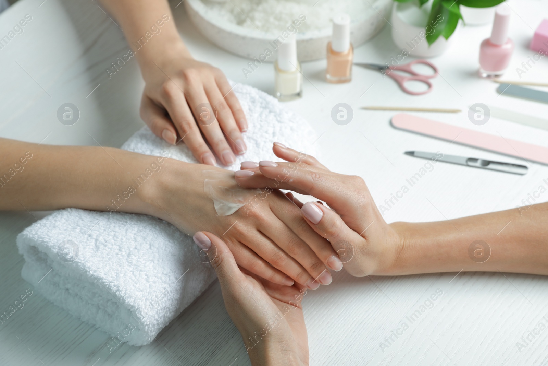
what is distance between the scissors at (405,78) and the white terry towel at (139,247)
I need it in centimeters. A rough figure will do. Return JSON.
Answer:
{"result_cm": 35}
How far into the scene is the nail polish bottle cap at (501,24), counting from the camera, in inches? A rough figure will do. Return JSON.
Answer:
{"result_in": 27}
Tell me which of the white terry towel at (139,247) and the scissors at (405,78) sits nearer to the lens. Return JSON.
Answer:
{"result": "white terry towel"}
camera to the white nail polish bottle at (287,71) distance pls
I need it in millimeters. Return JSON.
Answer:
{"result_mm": 685}
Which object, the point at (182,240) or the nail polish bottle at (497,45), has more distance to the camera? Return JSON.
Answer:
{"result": "nail polish bottle at (497,45)"}
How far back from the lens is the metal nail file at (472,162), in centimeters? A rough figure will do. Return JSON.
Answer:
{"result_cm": 64}
